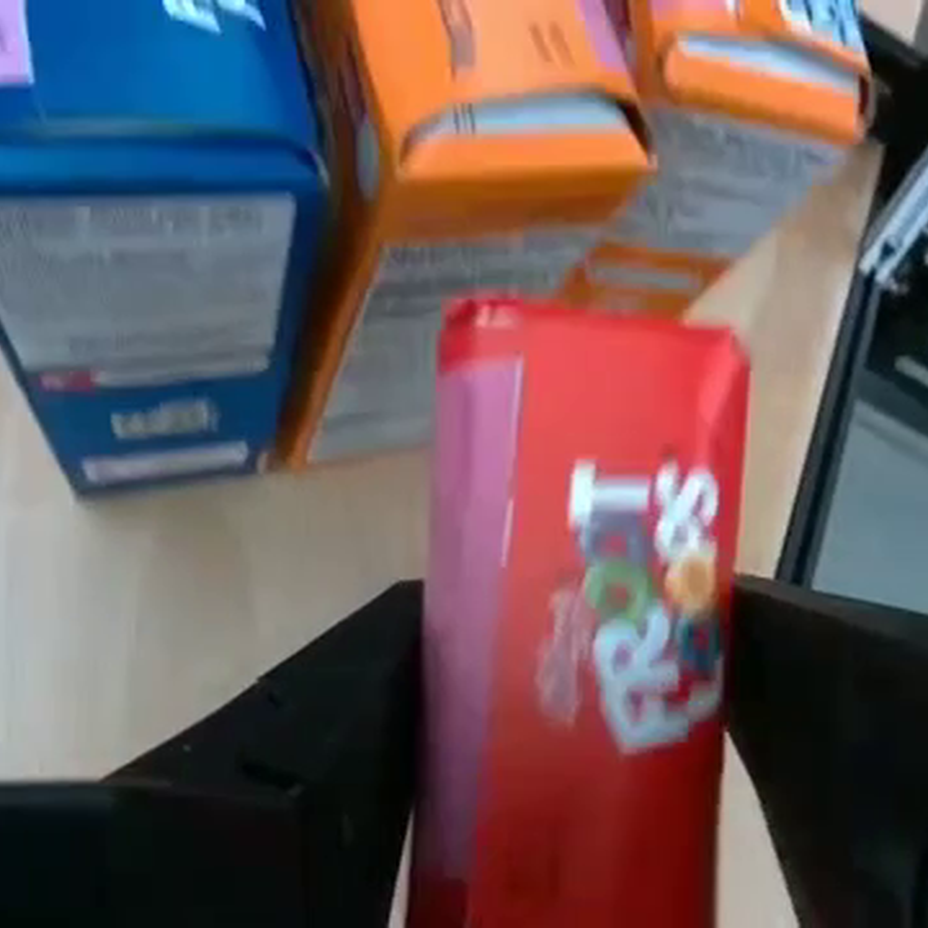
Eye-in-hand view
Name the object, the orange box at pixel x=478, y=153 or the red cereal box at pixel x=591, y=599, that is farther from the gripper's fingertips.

The orange box

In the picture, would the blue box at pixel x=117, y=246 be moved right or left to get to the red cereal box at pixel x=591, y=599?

Right

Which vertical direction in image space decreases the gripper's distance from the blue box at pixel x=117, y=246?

Up

